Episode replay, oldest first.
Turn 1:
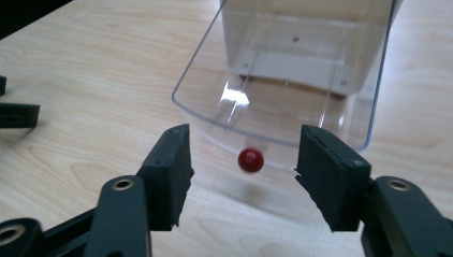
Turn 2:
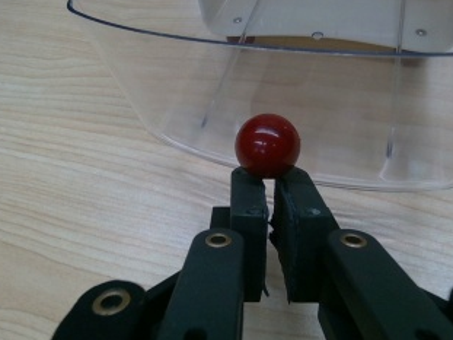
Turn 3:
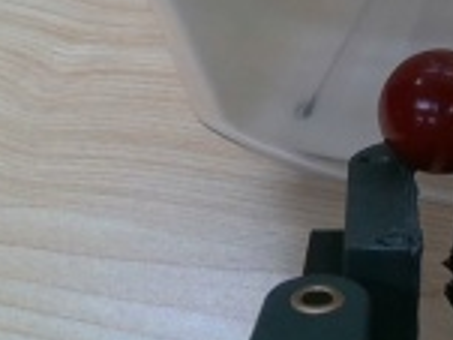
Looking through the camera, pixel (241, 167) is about 0.19 meters away.
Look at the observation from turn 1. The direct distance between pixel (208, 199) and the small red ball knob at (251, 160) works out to 0.05 meters.
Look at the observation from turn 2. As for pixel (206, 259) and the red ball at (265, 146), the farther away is the red ball at (265, 146).
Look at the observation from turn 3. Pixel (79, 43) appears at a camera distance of 0.24 meters.
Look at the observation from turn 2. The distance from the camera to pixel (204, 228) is 0.13 meters.
